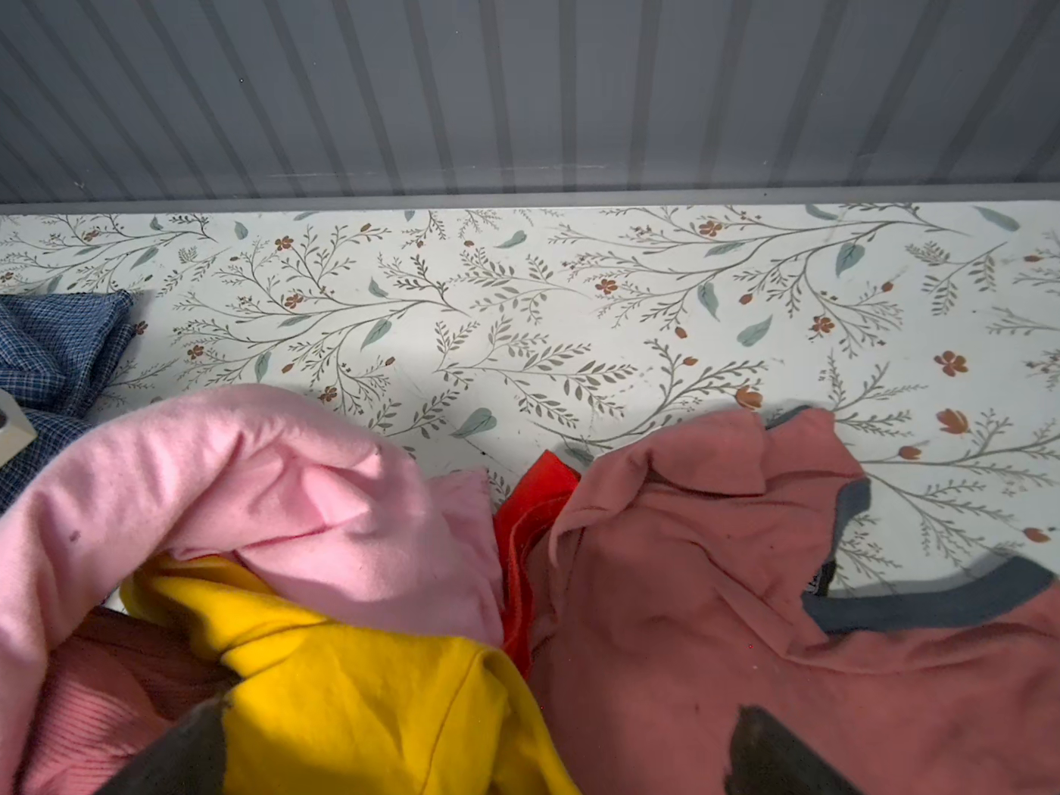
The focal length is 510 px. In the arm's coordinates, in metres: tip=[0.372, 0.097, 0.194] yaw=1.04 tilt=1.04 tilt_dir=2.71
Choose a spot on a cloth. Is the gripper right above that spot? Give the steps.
Cloth: pixel (396, 771)
Going straight down, the gripper lands at: (516, 755)
Error right in the picture ≈ -0.034 m
Error up in the picture ≈ -0.004 m
Picture right, in the arm's axes = (cos(yaw), sin(yaw)) = (cos(1.04), sin(1.04)) = (0.506, 0.862)
Picture up, in the arm's axes = (-sin(yaw), cos(yaw)) = (-0.862, 0.506)
Move = error right × picture right + error up × picture up = -0.034 × (0.506, 0.862) + (-0.004) × (-0.862, 0.506) = (-0.014, -0.031) m
Target = tip + move = (0.372, 0.097) + (-0.014, -0.031) = (0.358, 0.066) m
Length of the move = √((-0.014)² + (-0.031)²) = 0.034 m
Lined up (within 0.02 m)? 0.034 ≥ 0.02, so no
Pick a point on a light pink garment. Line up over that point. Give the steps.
Light pink garment: pixel (240, 471)
Going straight down, the gripper lands at: (516, 755)
Error right in the picture ≈ -0.096 m
Error up in the picture ≈ 0.086 m
Picture right, in the arm's axes = (cos(yaw), sin(yaw)) = (cos(1.04), sin(1.04)) = (0.506, 0.862)
Picture up, in the arm's axes = (-sin(yaw), cos(yaw)) = (-0.862, 0.506)
Move = error right × picture right + error up × picture up = -0.096 × (0.506, 0.862) + 0.086 × (-0.862, 0.506) = (-0.123, -0.039) m
Target = tip + move = (0.372, 0.097) + (-0.123, -0.039) = (0.249, 0.058) m
Length of the move = √((-0.123)² + (-0.039)²) = 0.129 m
Lined up to begin with (within 0.02 m)? 0.129 ≥ 0.02, so no
